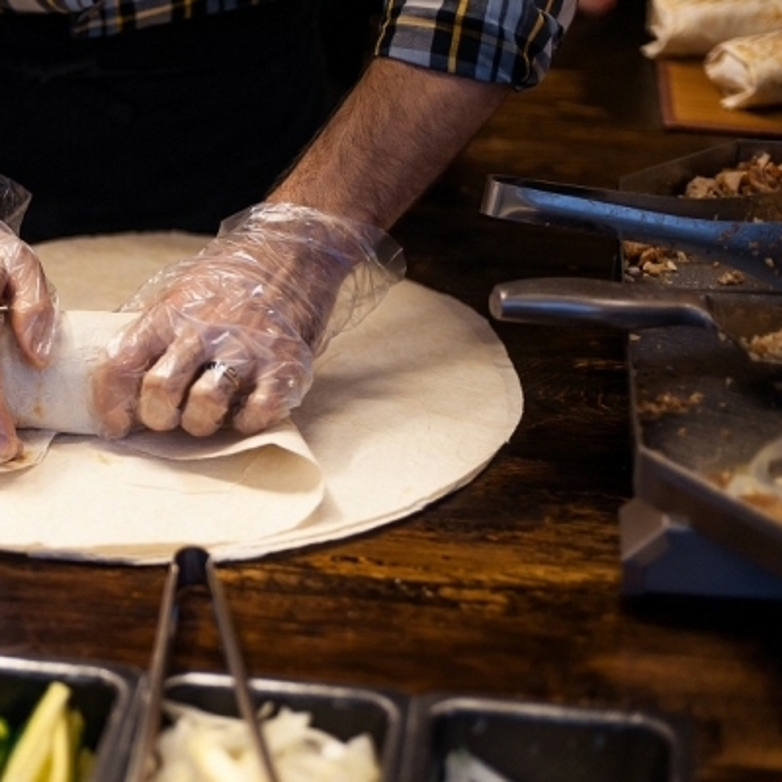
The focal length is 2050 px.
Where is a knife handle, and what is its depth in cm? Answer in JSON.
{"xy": [597, 304], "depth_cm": 105.2}
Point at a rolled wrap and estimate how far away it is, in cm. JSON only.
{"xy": [61, 374], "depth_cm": 112.1}
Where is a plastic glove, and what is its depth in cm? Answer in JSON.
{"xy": [243, 321], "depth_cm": 111.0}
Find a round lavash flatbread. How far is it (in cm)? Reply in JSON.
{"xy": [350, 427], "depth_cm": 114.7}
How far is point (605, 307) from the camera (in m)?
1.05
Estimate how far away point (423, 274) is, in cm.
132.2
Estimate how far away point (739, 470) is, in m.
0.97
